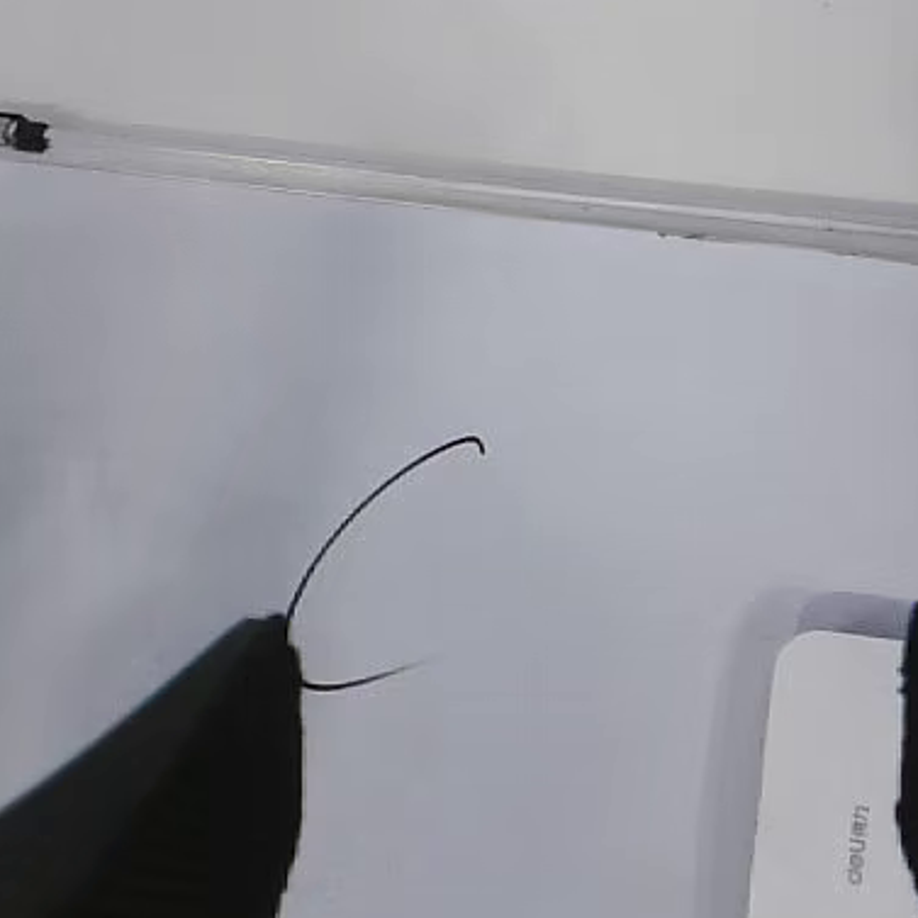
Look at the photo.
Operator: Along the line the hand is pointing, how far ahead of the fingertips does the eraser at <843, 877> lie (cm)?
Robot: Roughly 19.3 cm ahead of the tips.
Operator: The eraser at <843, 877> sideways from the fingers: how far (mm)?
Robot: Best guess: 84 mm to the right.
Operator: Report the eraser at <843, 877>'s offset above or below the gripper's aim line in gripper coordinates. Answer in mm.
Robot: It's 216 mm down in the gripper's frame.
